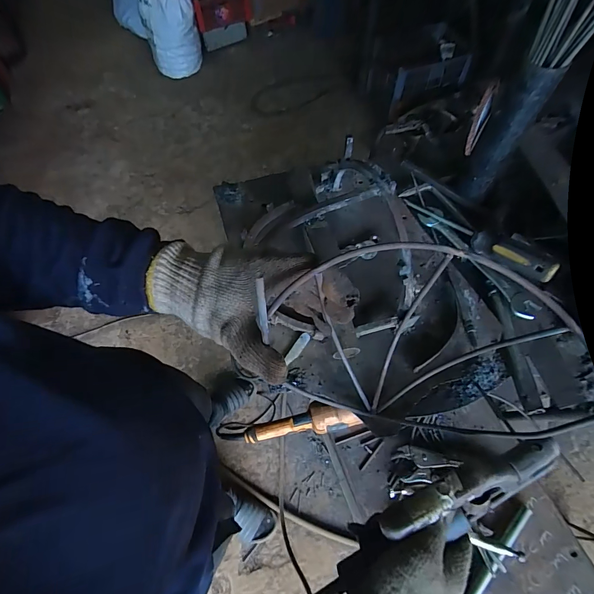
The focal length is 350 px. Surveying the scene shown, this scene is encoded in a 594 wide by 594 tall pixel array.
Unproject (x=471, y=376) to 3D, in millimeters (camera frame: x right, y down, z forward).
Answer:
(209, 95, 417)

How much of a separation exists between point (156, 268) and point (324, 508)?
3.476ft

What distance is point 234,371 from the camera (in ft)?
4.19

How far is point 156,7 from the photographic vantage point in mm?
1871

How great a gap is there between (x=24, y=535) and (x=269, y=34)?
2829mm

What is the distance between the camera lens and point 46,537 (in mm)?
192

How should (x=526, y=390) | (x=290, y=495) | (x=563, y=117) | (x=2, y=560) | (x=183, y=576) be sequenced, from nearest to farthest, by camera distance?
(x=2, y=560), (x=183, y=576), (x=526, y=390), (x=290, y=495), (x=563, y=117)

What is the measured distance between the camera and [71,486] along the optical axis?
211mm

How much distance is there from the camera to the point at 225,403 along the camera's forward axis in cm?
119.1

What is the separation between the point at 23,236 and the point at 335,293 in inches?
9.60

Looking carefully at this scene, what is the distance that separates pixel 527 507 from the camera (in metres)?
0.61

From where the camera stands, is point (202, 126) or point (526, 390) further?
point (202, 126)

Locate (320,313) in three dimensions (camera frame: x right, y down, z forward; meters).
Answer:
(0.023, 0.017, 0.339)

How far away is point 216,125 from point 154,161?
400mm

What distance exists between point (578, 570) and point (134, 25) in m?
3.01

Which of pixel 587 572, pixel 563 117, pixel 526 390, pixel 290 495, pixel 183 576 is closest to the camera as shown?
pixel 183 576

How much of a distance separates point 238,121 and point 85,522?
207.1 centimetres

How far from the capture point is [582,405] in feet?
1.49

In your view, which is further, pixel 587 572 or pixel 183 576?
pixel 587 572

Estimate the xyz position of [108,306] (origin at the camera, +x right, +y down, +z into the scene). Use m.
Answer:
(-0.158, 0.008, 0.292)

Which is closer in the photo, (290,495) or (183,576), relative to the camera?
(183,576)

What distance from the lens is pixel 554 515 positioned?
60.7 cm

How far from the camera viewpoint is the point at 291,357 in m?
0.42
